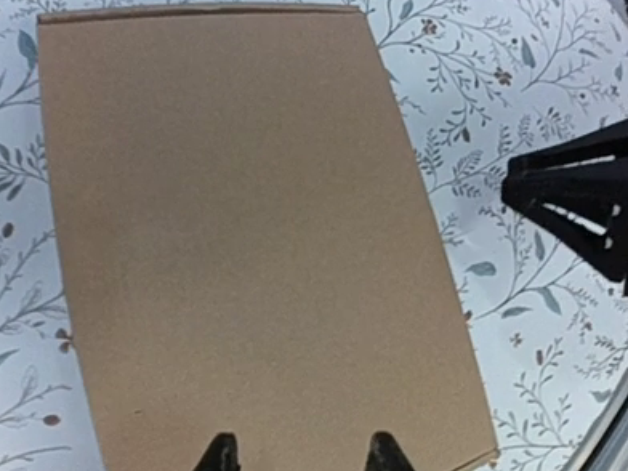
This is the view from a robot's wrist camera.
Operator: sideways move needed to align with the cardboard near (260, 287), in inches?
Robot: It comes to 0.7 inches left.
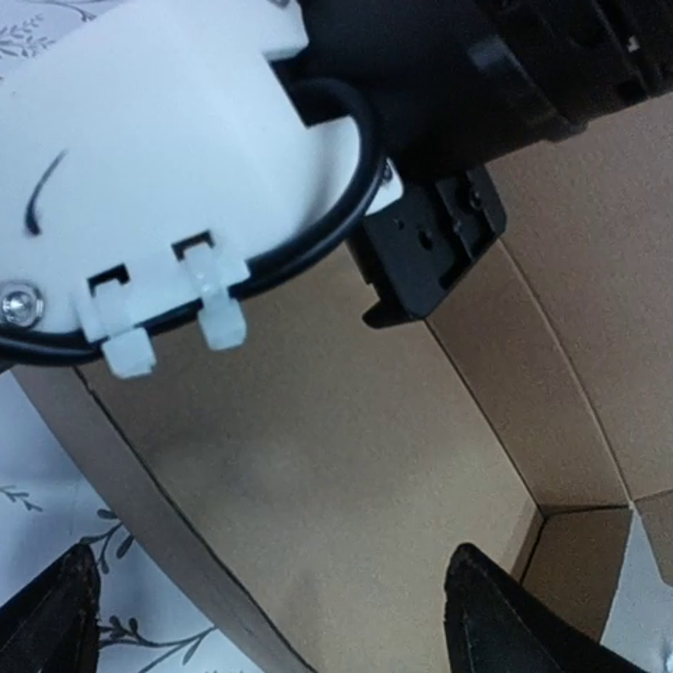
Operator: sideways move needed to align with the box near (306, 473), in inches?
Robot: It comes to 0.5 inches right.
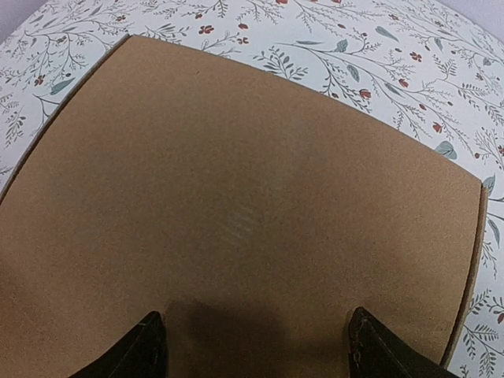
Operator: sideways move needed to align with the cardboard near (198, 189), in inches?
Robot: It comes to 1.0 inches left.
